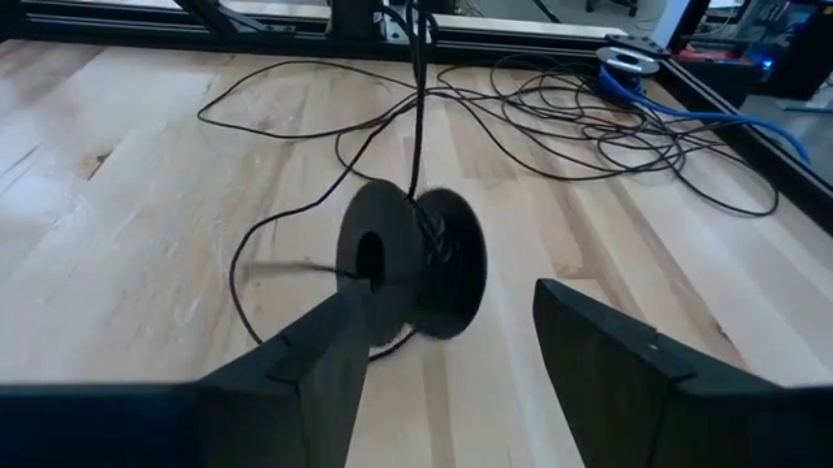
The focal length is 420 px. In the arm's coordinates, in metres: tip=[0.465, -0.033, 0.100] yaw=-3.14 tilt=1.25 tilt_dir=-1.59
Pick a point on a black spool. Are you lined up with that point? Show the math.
Black spool: pixel (415, 265)
Spot straight below the gripper: below the picture
Offset right in the picture ~ -0.009 m
Offset up in the picture ~ 0.040 m
Picture right, in the arm's axes = (cos(yaw), sin(yaw)) = (cos(-3.14), sin(-3.14)) = (-1.000, -0.002)
Picture up, in the arm's axes = (-sin(yaw), cos(yaw)) = (0.002, -1.000)
Move = offset right * picture right + offset up * picture up = -0.009 * (-1.000, -0.002) + 0.040 * (0.002, -1.000) = (0.009, -0.040) m
New position = tip + move = (0.465, -0.033) + (0.009, -0.040) = (0.474, -0.073) m
Distance to move = sqrt(0.009**2 + (-0.040)**2) = 0.041 m
Lined up (within 0.02 m)? 0.041 >= 0.02, so no
